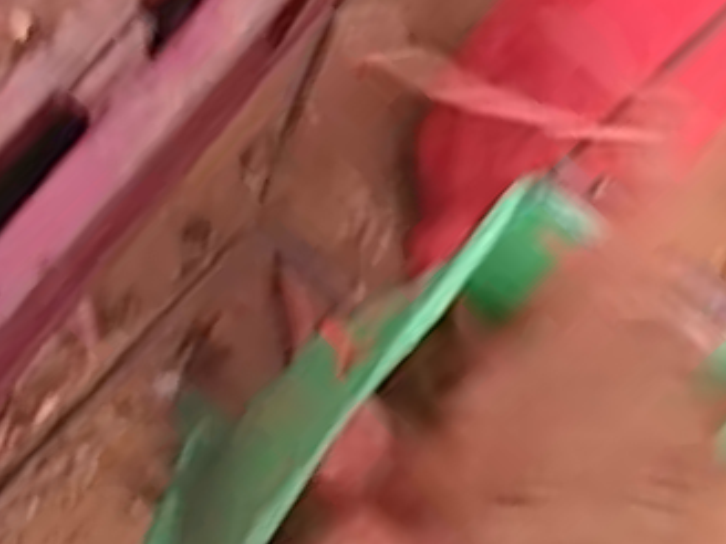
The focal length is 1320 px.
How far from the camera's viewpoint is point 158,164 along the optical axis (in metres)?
1.126

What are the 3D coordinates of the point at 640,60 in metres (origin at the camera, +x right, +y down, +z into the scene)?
(0.217, -0.169, 1.082)

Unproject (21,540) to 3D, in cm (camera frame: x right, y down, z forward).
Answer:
(-35.0, 27.6, 133.8)

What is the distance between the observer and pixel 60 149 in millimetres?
818

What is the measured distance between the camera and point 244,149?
1512mm

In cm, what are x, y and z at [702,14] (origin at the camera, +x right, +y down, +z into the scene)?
(25.7, -19.9, 105.0)

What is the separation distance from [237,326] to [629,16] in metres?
0.606

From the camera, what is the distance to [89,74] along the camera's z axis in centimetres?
80.4

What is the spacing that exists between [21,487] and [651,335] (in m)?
1.057

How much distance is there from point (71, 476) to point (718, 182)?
0.860m

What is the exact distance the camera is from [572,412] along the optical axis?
1.391 ft

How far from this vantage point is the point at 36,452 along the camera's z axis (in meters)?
1.368

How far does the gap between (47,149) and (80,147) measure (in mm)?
22

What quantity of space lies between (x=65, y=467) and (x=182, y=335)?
19.6 cm

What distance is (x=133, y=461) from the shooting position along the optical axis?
54.87 inches

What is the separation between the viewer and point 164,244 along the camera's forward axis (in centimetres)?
147.1

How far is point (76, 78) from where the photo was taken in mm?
795
